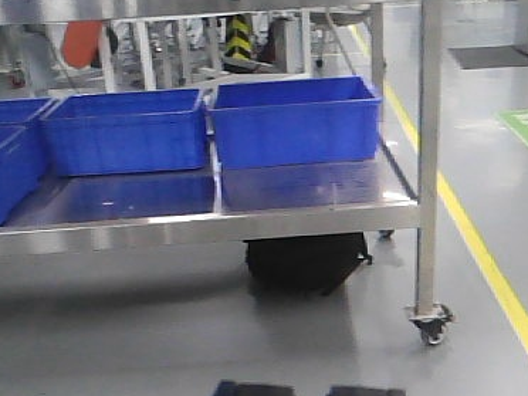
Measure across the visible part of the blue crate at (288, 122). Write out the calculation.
True size ≈ 43.4 cm
Opposite edges: (214, 127), (378, 116)
Size in the image = √((378 − 214)² + (127 − 116)²) = 164 px
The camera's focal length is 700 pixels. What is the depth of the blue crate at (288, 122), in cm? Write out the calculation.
Distance = focal length × true size / size in the image = 700 × 43.4 / 164 = 185.2 cm
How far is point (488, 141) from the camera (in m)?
3.258
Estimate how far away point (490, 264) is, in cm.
214.2
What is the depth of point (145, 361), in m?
1.744
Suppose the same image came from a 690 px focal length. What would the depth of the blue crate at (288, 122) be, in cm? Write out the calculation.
Distance = focal length × true size / size in the image = 690 × 43.4 / 164 = 182.6 cm
